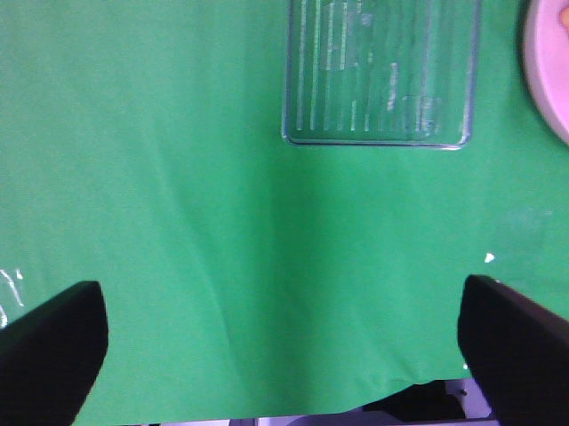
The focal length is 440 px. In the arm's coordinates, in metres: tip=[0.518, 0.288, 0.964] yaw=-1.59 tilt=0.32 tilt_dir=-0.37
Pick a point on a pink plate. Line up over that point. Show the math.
Pink plate: at (546, 44)
Spot straight below the gripper: (244, 212)
Error right in the picture ≈ 0.250 m
Error up in the picture ≈ 0.143 m
Picture right, in the arm's axes = (cos(yaw), sin(yaw)) = (cos(-1.59), sin(-1.59)) = (-0.019, -1.000)
Picture up, in the arm's axes = (-sin(yaw), cos(yaw)) = (1.000, -0.019)
Move = error right * picture right + error up * picture up = 0.250 * (-0.019, -1.000) + 0.143 * (1.000, -0.019) = (0.138, -0.253) m
Target = tip + move = (0.518, 0.288) + (0.138, -0.253) = (0.656, 0.035) m
Length of the move = sqrt(0.138^2 + (-0.253)^2) = 0.288 m
Lined up before the move (within 0.02 m)? 0.288 >= 0.02, so no
